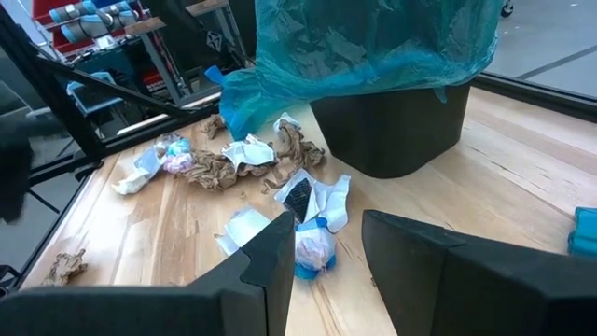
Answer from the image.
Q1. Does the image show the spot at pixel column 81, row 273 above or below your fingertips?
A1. The spot at pixel column 81, row 273 appears below the fingertips in the image.

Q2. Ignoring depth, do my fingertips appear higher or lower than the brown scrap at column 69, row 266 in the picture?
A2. The fingertips are higher in the picture.

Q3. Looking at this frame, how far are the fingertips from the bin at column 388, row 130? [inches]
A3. About 9.0 inches straight-line.

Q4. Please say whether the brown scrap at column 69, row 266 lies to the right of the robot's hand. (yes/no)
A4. No

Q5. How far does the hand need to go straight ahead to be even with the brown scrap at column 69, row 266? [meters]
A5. About 0.231 meters.

